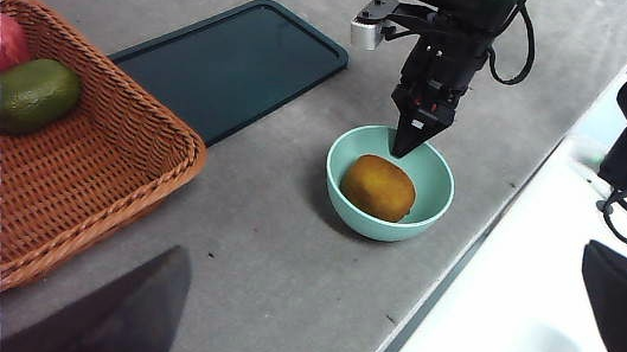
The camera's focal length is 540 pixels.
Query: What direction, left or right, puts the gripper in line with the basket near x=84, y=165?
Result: left
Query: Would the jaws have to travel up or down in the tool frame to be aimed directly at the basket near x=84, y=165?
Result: down
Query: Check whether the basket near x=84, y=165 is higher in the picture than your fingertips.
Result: yes
